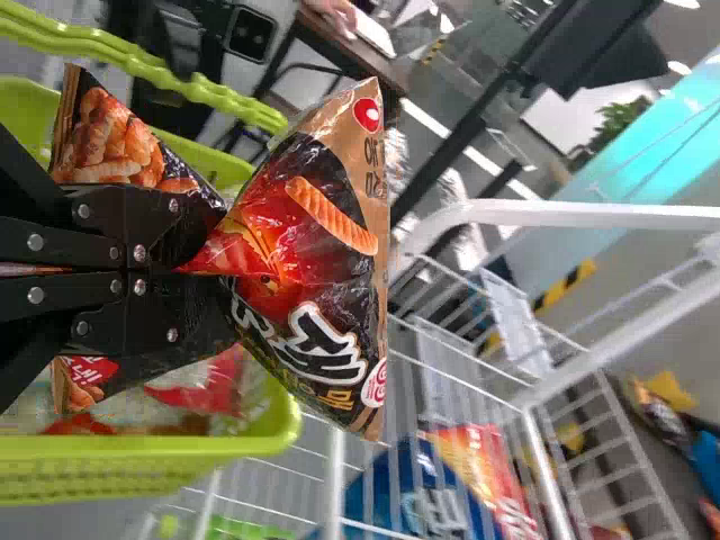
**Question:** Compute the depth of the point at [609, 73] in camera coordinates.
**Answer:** 1.56 metres.

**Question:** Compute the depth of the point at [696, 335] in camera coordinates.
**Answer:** 1.38 metres.

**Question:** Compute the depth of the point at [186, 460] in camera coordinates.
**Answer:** 0.32 metres.

